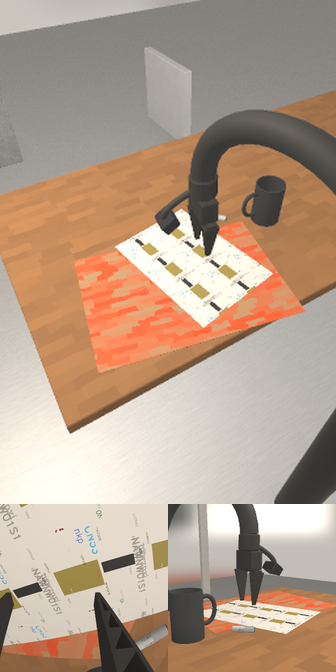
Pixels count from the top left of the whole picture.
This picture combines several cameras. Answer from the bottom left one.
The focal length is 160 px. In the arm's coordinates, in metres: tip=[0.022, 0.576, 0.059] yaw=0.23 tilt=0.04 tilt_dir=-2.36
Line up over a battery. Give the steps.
Battery: pixel (152, 637)
Going straight down, the gripper lands at: (57, 572)
Gap right in the image ≈ 0.110 m
Gap up in the image ≈ -0.079 m
Image right, in the arm's axes = (cos(yaw), sin(yaw)) = (cos(0.23), sin(0.23)) = (0.974, 0.228)
Image up, in the arm's axes = (-sin(yaw), cos(yaw)) = (-0.228, 0.974)
Move = gap right * image right + gap up * image up = 0.110 * (0.974, 0.228) + (-0.079) * (-0.228, 0.974) = (0.125, -0.052) m
Target = tip + move = (0.022, 0.576) + (0.125, -0.052) = (0.147, 0.524) m
Distance to move = sqrt(0.125^2 + (-0.052)^2) = 0.135 m
Lined up before moving (within 0.02 m)? 0.135 >= 0.02, so no
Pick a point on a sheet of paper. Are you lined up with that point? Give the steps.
Sheet of paper: pixel (68, 544)
Going straight down, the gripper lands at: (57, 572)
Gap right in the image ≈ 0.010 m
Gap up in the image ≈ 0.024 m
Image right, in the arm's axes = (cos(yaw), sin(yaw)) = (cos(0.23), sin(0.23)) = (0.974, 0.228)
Image up, in the arm's axes = (-sin(yaw), cos(yaw)) = (-0.228, 0.974)
Move = gap right * image right + gap up * image up = 0.010 * (0.974, 0.228) + 0.024 * (-0.228, 0.974) = (0.004, 0.026) m
Target = tip + move = (0.022, 0.576) + (0.004, 0.026) = (0.026, 0.602) m
Distance to move = sqrt(0.004^2 + 0.026^2) = 0.026 m
Lined up (within 0.02 m)? 0.026 >= 0.02, so no
